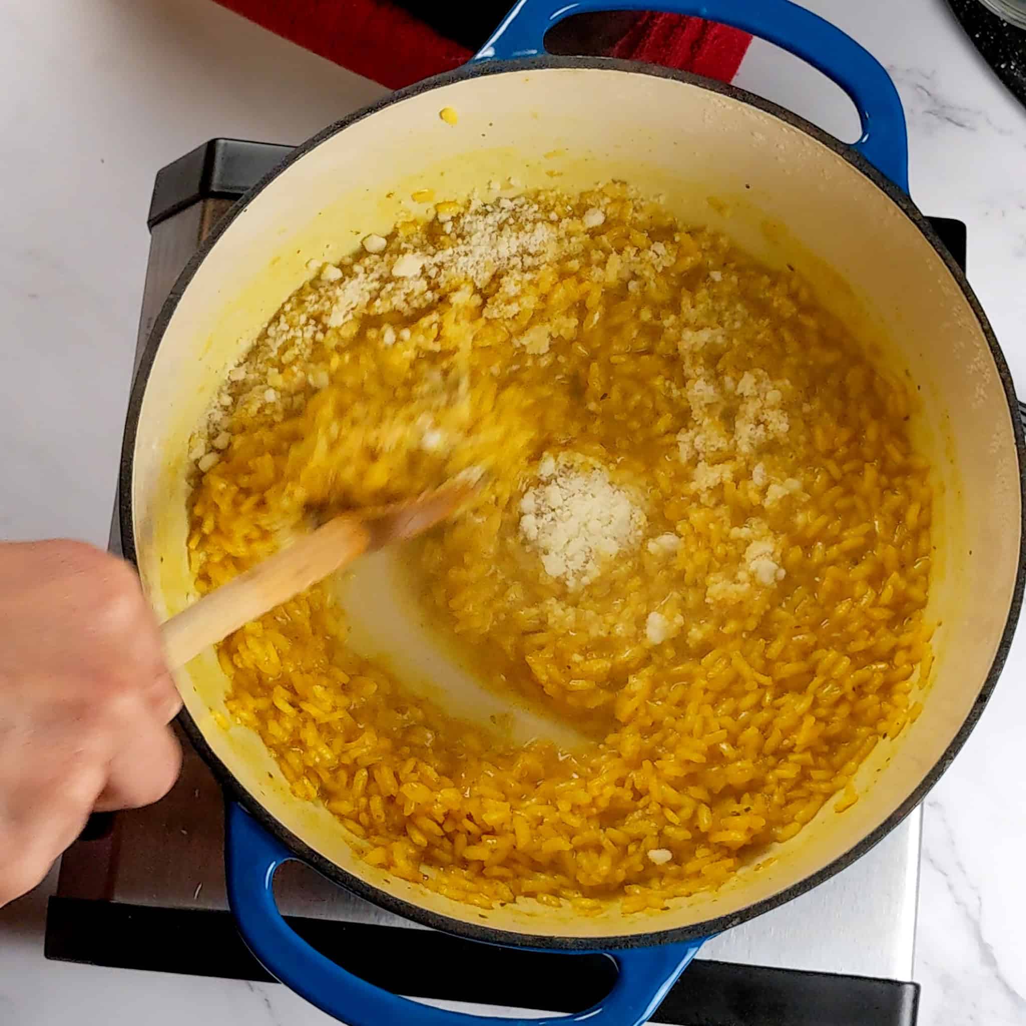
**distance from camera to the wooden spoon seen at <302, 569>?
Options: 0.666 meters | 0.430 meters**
0.430 meters

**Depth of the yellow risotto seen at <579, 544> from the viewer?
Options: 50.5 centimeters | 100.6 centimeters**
50.5 centimeters

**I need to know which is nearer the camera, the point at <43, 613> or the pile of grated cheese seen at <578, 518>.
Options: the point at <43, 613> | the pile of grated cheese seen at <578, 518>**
the point at <43, 613>

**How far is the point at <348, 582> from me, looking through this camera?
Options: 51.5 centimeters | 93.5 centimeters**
51.5 centimeters

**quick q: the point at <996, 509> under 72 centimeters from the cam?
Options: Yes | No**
Yes

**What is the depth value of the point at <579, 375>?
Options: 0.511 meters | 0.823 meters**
0.511 meters

